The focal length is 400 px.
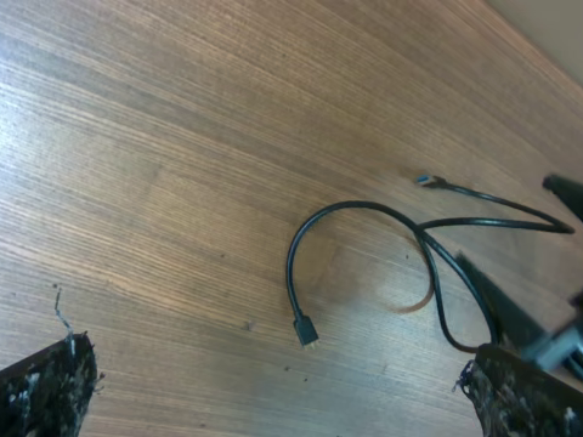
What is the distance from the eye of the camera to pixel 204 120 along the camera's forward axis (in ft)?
1.000

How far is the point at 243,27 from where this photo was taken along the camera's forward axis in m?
0.310

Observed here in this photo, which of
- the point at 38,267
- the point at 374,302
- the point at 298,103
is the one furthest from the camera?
the point at 374,302

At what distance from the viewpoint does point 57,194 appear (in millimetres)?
272

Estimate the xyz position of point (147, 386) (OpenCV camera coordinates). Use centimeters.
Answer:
(-11.2, 13.1, 30.4)

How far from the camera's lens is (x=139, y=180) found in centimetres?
29.1

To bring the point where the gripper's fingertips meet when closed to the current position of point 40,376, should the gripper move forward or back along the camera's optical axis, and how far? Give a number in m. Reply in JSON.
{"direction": "back", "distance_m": 0.021}

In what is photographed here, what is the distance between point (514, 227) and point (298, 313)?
10.54 inches

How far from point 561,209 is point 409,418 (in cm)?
29.8

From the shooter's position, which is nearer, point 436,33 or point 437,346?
point 436,33

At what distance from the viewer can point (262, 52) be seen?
0.317m

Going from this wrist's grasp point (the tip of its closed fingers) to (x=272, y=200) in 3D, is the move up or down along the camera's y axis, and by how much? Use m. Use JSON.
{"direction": "up", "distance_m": 0.049}

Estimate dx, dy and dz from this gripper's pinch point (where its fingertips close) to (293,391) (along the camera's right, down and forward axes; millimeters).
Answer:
(3, 121, 256)

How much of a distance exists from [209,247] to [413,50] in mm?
261

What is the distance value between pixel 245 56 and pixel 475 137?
0.814 ft

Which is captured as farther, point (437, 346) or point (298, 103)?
point (437, 346)

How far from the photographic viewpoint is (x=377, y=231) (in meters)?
0.370

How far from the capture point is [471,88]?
0.398m

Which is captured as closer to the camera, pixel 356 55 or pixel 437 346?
pixel 356 55

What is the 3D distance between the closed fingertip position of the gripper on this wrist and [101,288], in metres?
0.237

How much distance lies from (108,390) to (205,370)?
0.073 metres

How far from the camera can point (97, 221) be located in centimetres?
28.2

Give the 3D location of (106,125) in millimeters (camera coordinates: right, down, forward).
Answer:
(-133, -66, 280)

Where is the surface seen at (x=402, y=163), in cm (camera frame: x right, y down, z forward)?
(10.5, -5.2, 37.5)

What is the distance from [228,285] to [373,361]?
165 mm

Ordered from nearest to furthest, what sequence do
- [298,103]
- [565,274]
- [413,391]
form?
1. [298,103]
2. [413,391]
3. [565,274]

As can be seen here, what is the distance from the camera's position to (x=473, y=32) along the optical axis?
1.289 feet
